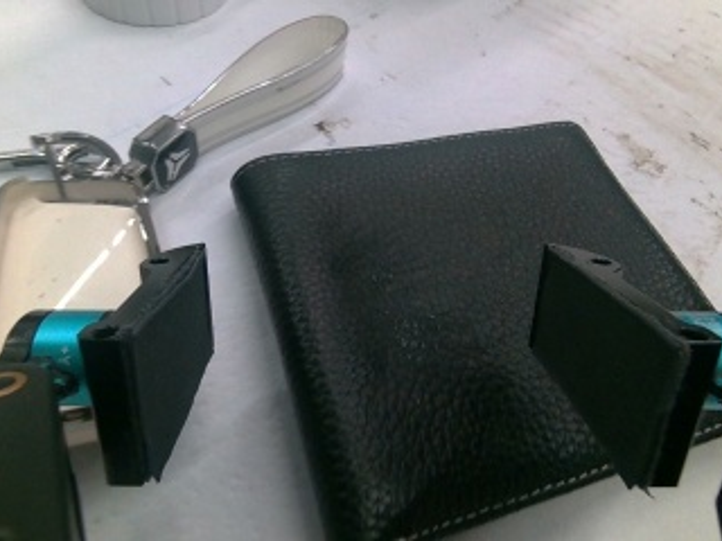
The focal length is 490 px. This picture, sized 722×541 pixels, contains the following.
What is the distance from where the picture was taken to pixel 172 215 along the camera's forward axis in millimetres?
136

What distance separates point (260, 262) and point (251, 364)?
0.03 metres

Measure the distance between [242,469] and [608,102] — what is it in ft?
0.62

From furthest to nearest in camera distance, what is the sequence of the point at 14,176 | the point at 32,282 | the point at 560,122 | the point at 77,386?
the point at 560,122
the point at 14,176
the point at 32,282
the point at 77,386

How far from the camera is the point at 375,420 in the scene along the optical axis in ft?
0.33

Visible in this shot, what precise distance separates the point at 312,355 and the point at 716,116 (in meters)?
0.20

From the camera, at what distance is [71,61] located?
0.535 feet

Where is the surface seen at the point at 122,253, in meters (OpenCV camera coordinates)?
(-0.057, -0.004, 0.114)

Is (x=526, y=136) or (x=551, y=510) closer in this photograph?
(x=551, y=510)

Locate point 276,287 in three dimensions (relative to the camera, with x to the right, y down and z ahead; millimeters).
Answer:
(-20, 4, 115)

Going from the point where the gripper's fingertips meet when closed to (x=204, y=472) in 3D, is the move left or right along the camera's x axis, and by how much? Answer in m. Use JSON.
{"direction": "left", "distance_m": 0.036}

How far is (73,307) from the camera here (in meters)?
0.10

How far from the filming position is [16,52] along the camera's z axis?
0.16m

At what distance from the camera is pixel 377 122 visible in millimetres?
171

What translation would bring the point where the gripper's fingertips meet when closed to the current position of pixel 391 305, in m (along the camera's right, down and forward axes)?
(0.005, 0.001, 0.001)

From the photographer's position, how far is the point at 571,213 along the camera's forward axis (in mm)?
141

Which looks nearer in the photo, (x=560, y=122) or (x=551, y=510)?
(x=551, y=510)

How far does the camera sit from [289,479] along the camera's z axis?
0.10 meters

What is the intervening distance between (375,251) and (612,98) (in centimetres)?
14.1

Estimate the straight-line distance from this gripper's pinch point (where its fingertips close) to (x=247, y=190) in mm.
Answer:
46

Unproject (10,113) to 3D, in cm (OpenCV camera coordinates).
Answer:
(-11.0, -4.9, 14.6)

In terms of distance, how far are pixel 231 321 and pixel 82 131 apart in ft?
0.27

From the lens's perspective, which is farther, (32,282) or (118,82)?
(118,82)

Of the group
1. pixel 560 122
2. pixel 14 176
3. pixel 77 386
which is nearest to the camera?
pixel 77 386

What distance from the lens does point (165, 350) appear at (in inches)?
2.89

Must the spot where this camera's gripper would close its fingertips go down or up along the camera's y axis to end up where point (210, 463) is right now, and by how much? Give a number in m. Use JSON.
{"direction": "down", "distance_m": 0.034}
